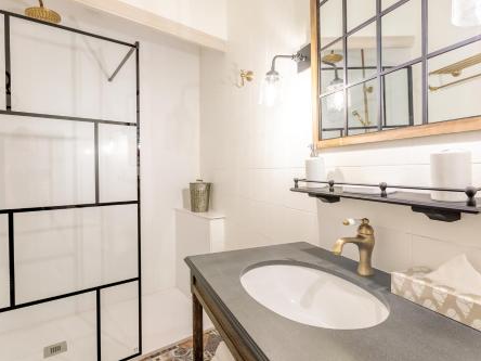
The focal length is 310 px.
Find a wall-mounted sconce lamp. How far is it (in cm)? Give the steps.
Pixel: (275, 76)
Edge pixels: (260, 102), (308, 46)
Size in the image = sqrt((308 - 260)^2 + (102 - 46)^2) = 74 px
Physical size ≈ 27.6 cm
Depth = focal length * physical size / size in the image = 310 * 27.6 / 74 = 115.6 cm
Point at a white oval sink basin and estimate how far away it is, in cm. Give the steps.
Pixel: (313, 297)
Edge pixels: (242, 278), (387, 317)
Size in the image = sqrt((387 - 242)^2 + (317 - 278)^2) = 150 px
Physical size ≈ 40.9 cm
Depth = focal length * physical size / size in the image = 310 * 40.9 / 150 = 84.5 cm
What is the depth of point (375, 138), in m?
0.860
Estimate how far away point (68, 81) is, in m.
1.566
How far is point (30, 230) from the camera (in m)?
1.446
